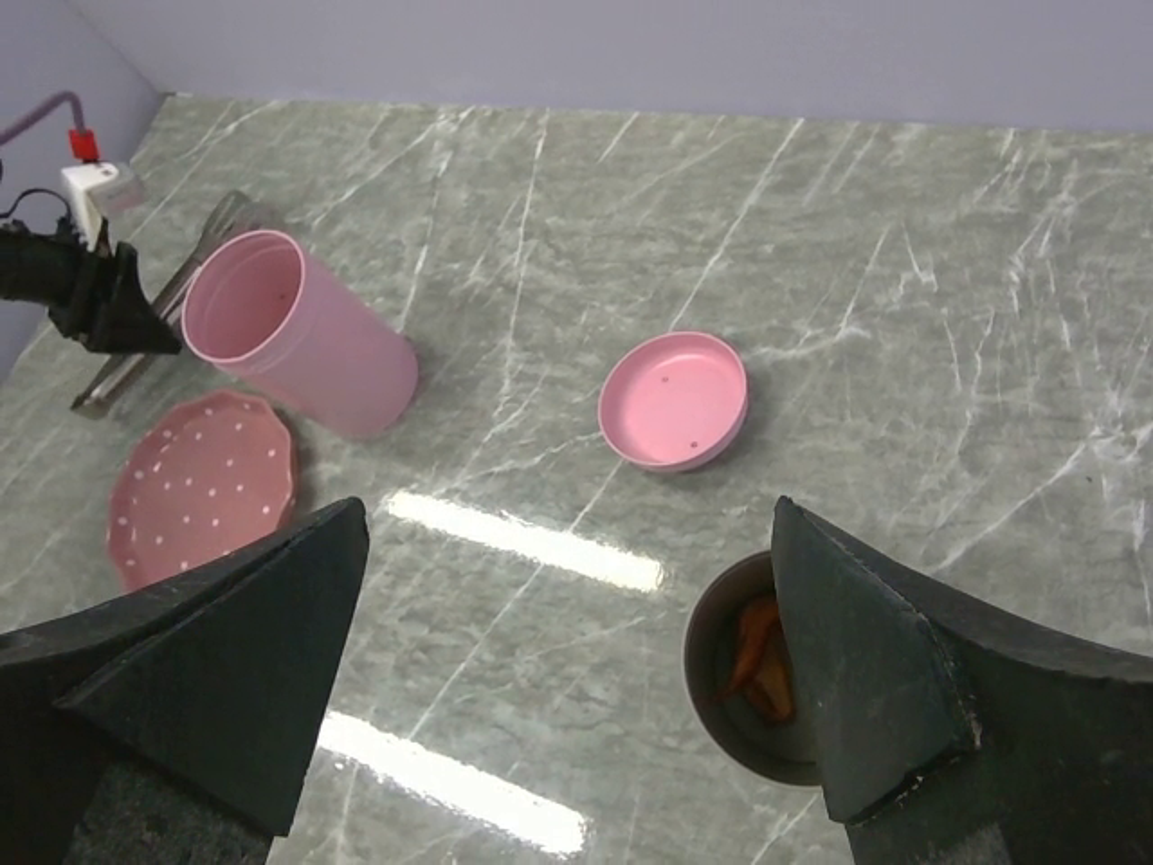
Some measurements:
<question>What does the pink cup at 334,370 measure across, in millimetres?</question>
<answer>Approximately 99 mm</answer>
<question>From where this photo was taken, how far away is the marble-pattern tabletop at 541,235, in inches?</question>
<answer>Approximately 25.1 in</answer>
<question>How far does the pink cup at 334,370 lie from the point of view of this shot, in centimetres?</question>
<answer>Approximately 52.7 cm</answer>
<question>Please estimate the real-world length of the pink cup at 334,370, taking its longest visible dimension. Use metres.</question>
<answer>Approximately 0.185 m</answer>
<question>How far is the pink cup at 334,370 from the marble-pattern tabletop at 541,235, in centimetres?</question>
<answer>Approximately 22.5 cm</answer>
